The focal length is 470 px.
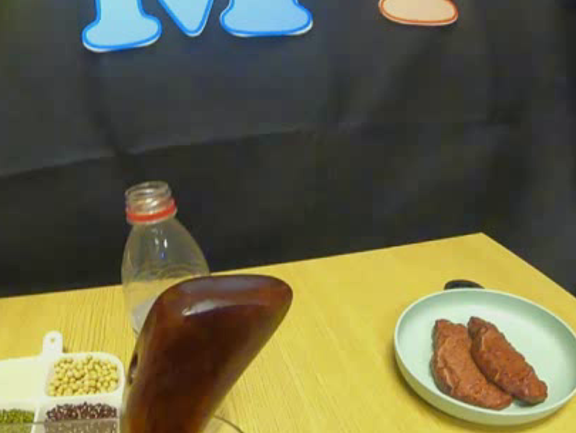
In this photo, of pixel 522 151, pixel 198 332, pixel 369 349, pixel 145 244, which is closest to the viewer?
pixel 198 332

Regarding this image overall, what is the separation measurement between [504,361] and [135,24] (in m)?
0.675

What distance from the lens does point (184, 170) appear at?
0.697 metres

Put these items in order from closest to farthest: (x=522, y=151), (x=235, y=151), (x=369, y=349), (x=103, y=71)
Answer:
(x=369, y=349) → (x=103, y=71) → (x=235, y=151) → (x=522, y=151)

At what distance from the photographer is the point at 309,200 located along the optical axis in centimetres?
76.8

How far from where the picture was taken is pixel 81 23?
583 millimetres

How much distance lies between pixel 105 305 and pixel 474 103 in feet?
2.480

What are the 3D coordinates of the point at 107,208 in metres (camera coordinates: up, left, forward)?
(0.016, 0.280, 0.678)

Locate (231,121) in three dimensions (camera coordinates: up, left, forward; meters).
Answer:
(0.166, 0.082, 0.696)

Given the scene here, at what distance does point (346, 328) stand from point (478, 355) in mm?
162

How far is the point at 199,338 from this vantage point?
0.265ft

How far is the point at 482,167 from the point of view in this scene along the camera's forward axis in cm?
84.8

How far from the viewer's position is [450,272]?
0.613m

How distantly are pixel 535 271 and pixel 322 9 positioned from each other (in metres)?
0.552

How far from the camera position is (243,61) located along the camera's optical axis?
26.58 inches

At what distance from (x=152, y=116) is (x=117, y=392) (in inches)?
18.18

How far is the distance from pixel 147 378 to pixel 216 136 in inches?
25.28

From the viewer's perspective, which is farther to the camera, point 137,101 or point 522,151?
point 522,151

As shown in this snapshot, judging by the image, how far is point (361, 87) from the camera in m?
0.739

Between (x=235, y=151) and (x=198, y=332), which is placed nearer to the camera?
(x=198, y=332)

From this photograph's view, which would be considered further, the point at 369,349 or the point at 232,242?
the point at 232,242

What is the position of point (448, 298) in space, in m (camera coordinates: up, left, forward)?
(-0.098, -0.190, 0.497)

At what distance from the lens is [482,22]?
0.773 metres
